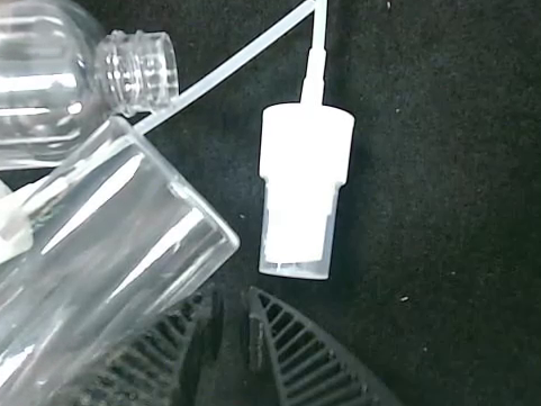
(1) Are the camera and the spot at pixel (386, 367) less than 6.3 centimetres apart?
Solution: No.
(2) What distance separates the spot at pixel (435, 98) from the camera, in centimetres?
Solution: About 15.3 centimetres.
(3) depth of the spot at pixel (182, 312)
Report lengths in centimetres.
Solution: About 12.1 centimetres.
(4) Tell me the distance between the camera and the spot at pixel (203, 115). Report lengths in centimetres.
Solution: About 15.7 centimetres.
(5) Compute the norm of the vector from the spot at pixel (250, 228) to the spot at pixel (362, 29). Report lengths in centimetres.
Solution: About 6.8 centimetres.
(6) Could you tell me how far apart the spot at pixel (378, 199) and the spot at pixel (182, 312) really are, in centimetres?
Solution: About 6.7 centimetres.
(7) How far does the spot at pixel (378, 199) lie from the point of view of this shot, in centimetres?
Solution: About 15.2 centimetres.
